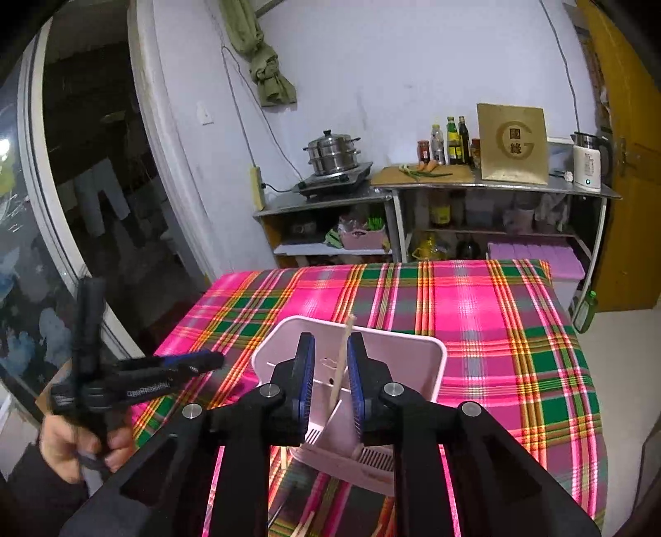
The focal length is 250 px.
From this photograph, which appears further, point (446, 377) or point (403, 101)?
point (403, 101)

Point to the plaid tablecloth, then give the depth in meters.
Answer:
(495, 331), 0.306 meters

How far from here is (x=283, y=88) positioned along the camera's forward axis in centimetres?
121.9

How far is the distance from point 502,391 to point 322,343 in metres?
0.227

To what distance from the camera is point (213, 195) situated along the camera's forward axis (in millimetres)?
1069

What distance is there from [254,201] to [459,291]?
116.6 centimetres

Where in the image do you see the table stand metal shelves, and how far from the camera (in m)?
[495, 186], 0.766 m

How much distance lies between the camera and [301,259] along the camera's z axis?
1.598m

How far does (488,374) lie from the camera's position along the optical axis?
25.5cm

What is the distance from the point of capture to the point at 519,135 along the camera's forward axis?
620 mm

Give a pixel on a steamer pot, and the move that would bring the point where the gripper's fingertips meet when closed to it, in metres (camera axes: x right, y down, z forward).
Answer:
(331, 155), offset (0.014, -0.624, 1.003)

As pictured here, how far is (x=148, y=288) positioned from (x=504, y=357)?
322.8 centimetres

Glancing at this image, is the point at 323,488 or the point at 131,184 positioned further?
the point at 131,184

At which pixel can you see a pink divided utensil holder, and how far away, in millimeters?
[417,363], 187 millimeters

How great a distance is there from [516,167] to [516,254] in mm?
474

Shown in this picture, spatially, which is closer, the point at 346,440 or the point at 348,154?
the point at 346,440

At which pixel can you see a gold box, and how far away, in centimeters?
[514, 143], 65.3 centimeters

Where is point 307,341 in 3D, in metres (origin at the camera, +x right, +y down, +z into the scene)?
(-0.010, 0.029, 0.114)

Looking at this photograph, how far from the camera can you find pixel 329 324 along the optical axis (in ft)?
0.708

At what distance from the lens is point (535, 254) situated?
0.951 m

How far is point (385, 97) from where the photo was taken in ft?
3.653

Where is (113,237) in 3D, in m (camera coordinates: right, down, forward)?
(-2.343, -0.429, 2.001)

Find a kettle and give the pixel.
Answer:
[587,165]
